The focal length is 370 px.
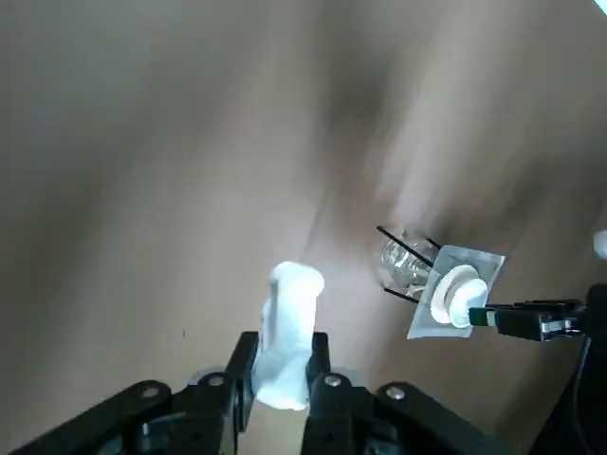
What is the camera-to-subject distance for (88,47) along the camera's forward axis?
1.076 feet

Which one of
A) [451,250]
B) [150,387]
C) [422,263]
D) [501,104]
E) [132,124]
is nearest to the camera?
[150,387]

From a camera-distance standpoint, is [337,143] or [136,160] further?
[337,143]

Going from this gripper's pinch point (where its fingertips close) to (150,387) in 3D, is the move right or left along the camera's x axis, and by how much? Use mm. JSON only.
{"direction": "left", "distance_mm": 36}

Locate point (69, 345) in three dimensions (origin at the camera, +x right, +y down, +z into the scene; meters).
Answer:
(-0.260, 0.124, 0.402)

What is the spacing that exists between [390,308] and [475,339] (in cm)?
26.6

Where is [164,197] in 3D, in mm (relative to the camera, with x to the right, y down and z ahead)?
(-152, -38, 398)

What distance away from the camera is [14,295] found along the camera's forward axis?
36.4 cm

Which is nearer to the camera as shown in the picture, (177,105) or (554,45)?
(177,105)

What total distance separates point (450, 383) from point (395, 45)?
64.9 cm

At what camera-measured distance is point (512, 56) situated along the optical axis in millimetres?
550

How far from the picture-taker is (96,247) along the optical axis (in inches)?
15.10

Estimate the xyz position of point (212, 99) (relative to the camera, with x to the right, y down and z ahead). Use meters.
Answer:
(-0.097, -0.142, 0.388)

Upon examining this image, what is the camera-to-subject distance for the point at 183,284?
43.9 centimetres

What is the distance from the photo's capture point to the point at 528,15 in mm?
539

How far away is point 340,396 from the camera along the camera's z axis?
10.1 centimetres

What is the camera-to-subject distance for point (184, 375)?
477 millimetres

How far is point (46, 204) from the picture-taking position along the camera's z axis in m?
0.352

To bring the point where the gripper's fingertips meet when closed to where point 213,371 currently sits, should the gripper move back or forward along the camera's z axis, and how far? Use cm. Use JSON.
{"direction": "back", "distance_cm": 4.0}

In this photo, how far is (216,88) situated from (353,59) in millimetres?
171

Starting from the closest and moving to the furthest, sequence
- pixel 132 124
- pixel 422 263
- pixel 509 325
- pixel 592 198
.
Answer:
pixel 132 124 → pixel 509 325 → pixel 422 263 → pixel 592 198

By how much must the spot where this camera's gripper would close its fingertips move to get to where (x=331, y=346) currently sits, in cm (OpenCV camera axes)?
(4.9, 12.7, 41.8)

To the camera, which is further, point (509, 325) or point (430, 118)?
point (430, 118)

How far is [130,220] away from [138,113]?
11.1 cm

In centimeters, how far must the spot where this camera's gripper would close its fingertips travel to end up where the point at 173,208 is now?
29.5

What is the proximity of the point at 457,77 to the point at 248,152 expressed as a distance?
32.4cm

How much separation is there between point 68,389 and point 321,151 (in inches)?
16.00
